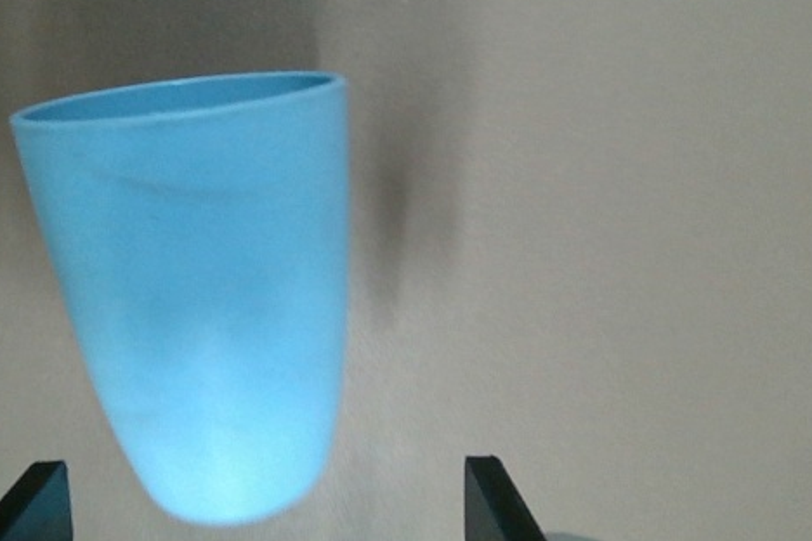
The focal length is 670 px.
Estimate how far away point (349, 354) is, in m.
0.213
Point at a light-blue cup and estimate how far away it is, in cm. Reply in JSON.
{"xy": [191, 196], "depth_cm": 12.4}
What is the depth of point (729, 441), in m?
0.235
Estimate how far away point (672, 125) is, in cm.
21.0
